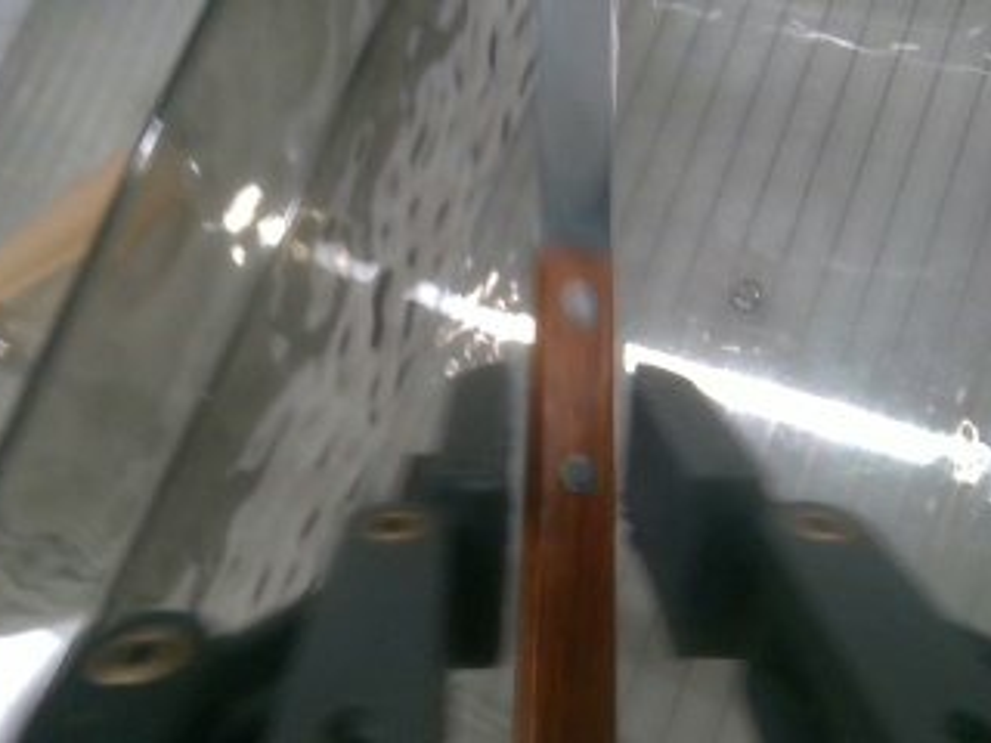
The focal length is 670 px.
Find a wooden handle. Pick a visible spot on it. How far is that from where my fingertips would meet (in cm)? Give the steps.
Where the fingertips would meet: at (562, 423), depth ~ 11.2 cm
Wooden handle: at (568, 564), depth ~ 8.6 cm
Ahead = object depth - fingertip depth = 8.6 - 11.2 = -2.6 cm
Right of the fingertips ~ -0.1 cm
Down from the fingertips ~ 1.6 cm
Distance = sqrt(ahead**2 + right**2 + down**2) = sqrt((-2.6)**2 + (-0.1)**2 + 1.6**2) = 3.1 cm
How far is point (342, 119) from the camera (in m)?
0.172
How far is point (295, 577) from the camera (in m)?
0.174
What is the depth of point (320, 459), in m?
0.180
